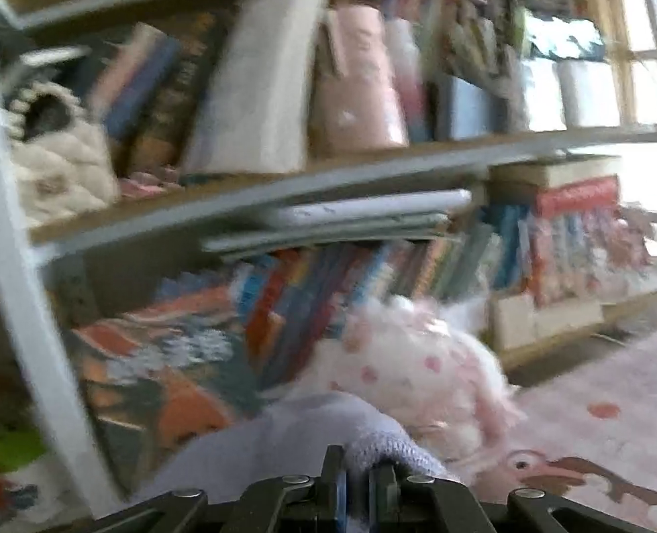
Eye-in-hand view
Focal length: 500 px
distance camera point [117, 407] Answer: 17.2 in
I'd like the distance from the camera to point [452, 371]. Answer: 18.3 in
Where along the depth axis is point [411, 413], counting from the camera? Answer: 18.2 in
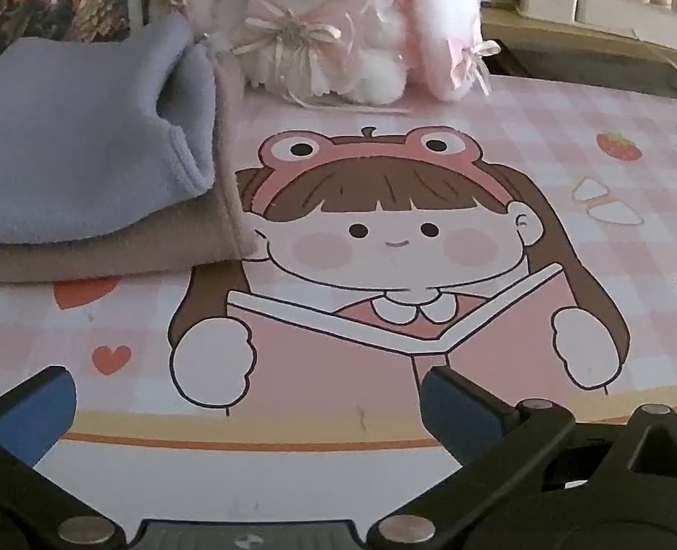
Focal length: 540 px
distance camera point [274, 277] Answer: 9.6 in
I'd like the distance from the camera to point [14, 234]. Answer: 8.0 in
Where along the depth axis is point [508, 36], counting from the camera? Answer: 16.8 in
